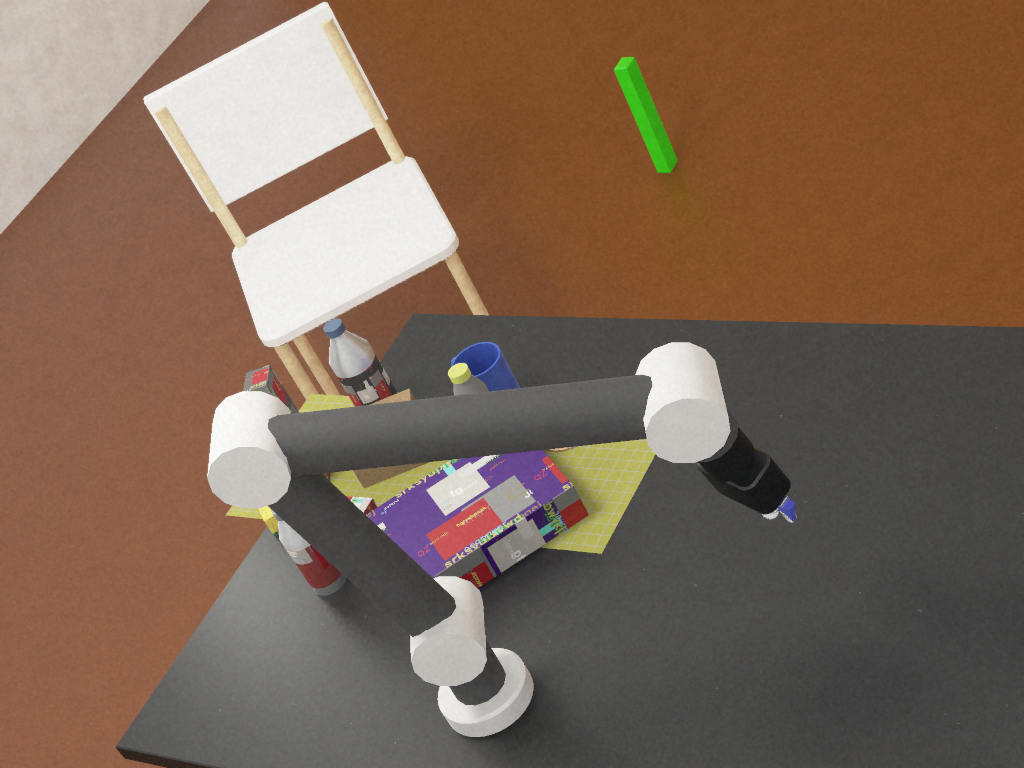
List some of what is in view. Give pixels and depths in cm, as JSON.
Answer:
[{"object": "bottle", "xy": [357, 366], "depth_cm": 285.3}]

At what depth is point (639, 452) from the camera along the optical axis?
266.0cm

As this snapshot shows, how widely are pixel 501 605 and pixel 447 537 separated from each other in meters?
0.123

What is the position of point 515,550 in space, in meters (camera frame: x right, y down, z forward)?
(0.005, 0.223, 2.580)

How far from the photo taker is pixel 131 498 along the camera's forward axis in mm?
4399

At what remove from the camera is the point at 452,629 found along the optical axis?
228.2cm

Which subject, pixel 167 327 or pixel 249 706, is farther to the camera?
pixel 167 327

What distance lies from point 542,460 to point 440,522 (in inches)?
6.40

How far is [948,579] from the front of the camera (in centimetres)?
227.5

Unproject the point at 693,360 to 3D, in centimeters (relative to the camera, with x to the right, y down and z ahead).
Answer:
(19.5, -2.5, 206.8)

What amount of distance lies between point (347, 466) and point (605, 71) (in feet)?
9.970

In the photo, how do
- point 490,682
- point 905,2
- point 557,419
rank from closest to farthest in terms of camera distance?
1. point 557,419
2. point 490,682
3. point 905,2

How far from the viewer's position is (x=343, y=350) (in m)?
2.847

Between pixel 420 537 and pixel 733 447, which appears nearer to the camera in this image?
pixel 733 447

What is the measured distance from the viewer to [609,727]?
2.311 m

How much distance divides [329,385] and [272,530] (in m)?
1.527

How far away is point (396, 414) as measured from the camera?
209.7 centimetres

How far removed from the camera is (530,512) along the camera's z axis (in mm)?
2564
